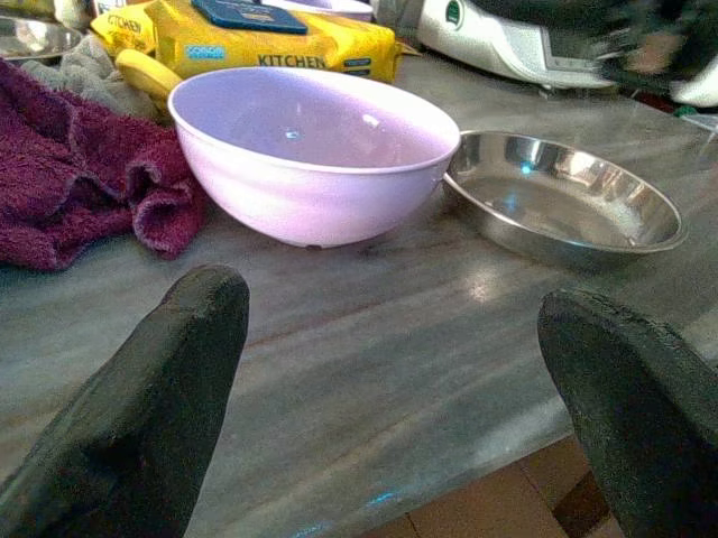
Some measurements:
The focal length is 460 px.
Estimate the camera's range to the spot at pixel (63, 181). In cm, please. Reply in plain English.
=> 20.2 cm.
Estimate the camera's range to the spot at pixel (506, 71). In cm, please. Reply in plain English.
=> 60.0 cm.
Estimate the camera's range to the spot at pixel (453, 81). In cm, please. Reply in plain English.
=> 59.4 cm.
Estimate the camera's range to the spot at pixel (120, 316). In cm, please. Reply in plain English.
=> 18.1 cm.
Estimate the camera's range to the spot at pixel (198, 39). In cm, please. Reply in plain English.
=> 34.1 cm.
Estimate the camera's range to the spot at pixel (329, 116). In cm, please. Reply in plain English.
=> 28.9 cm.
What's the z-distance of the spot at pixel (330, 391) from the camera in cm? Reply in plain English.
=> Roughly 17.1 cm.
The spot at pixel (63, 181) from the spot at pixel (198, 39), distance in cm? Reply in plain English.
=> It comes to 19.4 cm.
